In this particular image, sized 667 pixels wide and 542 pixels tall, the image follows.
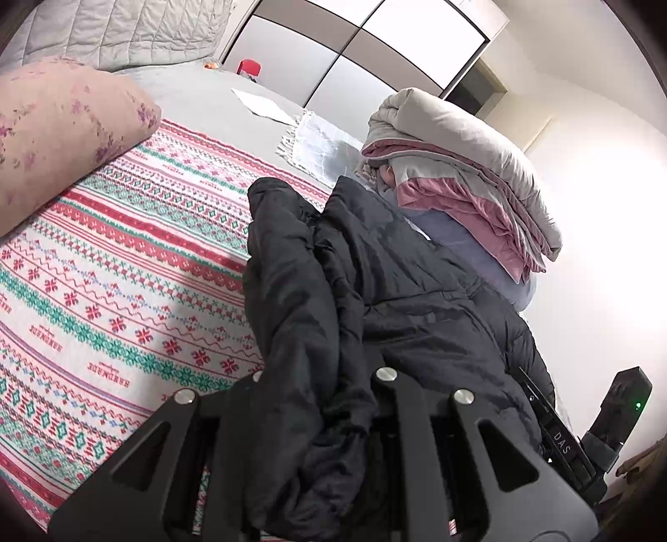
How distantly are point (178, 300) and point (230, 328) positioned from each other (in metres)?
0.062

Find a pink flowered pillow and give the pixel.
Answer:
(54, 125)

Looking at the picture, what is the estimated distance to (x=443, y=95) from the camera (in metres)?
1.680

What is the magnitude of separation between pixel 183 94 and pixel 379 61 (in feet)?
5.575

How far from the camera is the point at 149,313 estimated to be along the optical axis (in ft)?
0.664

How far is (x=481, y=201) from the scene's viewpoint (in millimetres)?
646

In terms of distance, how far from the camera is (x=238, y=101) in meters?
0.745

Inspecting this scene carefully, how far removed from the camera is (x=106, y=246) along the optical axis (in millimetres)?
207

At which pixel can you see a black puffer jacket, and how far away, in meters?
(374, 284), 0.152 meters

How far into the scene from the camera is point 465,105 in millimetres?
2323

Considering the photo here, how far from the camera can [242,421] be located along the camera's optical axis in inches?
2.42

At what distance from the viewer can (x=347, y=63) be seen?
5.134ft

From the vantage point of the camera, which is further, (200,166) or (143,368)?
(200,166)

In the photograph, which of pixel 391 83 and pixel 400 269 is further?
pixel 391 83

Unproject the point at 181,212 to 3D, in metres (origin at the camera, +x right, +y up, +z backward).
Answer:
(-0.191, 0.068, -0.303)

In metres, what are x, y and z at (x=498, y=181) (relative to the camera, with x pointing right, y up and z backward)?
(0.527, 0.247, -0.615)

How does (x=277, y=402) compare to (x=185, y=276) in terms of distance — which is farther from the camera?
(x=185, y=276)

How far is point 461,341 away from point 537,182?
795 mm

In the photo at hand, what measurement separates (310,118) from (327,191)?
0.699m
